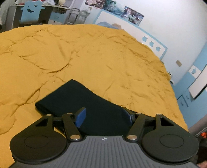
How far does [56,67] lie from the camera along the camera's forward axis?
0.360m

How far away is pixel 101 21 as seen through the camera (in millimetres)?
1608

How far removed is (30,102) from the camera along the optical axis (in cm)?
18.5

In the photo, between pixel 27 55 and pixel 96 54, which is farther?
pixel 96 54

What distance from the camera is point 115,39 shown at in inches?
46.56

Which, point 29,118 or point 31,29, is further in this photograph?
point 31,29

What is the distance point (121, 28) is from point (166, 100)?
1541 mm

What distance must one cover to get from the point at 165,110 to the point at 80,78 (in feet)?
1.730

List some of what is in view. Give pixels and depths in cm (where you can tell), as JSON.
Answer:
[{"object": "mustard-yellow bedspread", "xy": [90, 51], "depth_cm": 61.9}, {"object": "smiling cut-out", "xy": [31, 11]}]

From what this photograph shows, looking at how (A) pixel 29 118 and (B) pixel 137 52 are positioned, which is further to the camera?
(B) pixel 137 52

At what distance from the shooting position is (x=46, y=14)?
4.297 ft

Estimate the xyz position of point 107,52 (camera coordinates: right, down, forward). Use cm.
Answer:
(4.2, -27.4, 76.6)

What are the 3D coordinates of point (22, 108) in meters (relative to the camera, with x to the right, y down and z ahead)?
(-0.181, 0.052, 0.157)

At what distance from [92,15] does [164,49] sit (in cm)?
163.6

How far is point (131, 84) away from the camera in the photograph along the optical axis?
1.771ft

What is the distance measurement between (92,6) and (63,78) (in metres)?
1.988

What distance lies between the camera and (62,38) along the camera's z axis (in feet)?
1.835

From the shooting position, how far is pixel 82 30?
0.846 metres
